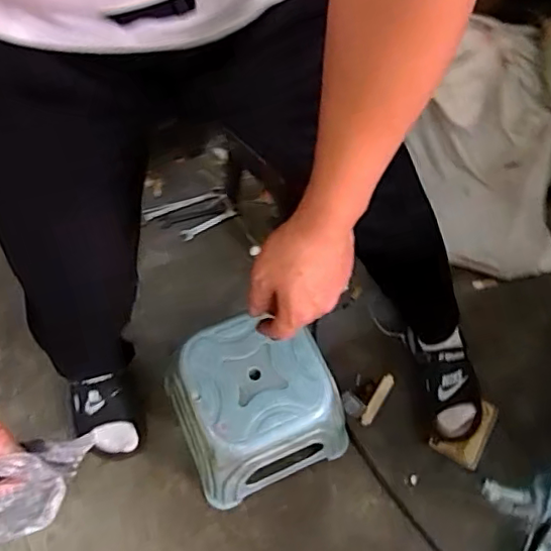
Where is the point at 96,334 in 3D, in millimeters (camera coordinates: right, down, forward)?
(-207, 68, 675)

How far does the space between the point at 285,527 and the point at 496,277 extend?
2.244 feet

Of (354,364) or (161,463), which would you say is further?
(354,364)

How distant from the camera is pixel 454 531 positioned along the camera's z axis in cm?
101.8

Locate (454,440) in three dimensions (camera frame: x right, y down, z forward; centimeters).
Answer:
(33.2, 30.6, 108.3)

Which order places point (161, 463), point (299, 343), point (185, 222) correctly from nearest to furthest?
point (299, 343)
point (161, 463)
point (185, 222)

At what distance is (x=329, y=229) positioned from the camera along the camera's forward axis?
449 mm

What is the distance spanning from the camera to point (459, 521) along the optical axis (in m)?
1.029

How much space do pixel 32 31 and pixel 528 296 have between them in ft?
3.670

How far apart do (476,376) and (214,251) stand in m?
0.602

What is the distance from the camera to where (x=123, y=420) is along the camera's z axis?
1.078m

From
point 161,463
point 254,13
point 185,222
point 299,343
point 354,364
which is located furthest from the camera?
point 185,222

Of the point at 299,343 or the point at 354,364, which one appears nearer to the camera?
the point at 299,343

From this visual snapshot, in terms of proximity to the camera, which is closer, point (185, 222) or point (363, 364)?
point (363, 364)

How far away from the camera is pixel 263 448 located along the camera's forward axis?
35.47 inches

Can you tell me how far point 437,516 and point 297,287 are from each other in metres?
0.734

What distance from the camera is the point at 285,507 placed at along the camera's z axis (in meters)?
1.044

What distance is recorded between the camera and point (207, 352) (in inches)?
37.18

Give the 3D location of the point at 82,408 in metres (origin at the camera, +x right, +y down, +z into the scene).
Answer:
(-0.352, 0.242, 1.063)

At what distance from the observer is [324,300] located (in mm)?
502

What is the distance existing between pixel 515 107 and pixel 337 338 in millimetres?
630

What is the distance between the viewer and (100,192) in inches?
23.38

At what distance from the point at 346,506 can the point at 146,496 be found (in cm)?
35.9
